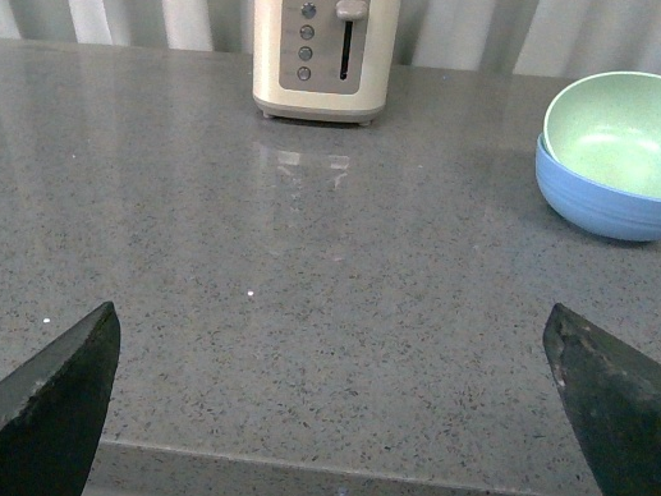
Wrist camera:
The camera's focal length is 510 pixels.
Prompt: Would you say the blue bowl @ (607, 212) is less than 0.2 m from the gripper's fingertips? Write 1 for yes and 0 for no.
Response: 0

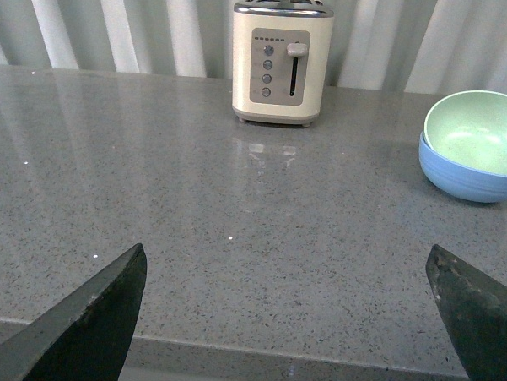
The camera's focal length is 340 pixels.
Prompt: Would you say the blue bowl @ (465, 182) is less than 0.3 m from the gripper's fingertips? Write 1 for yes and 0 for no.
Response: 0

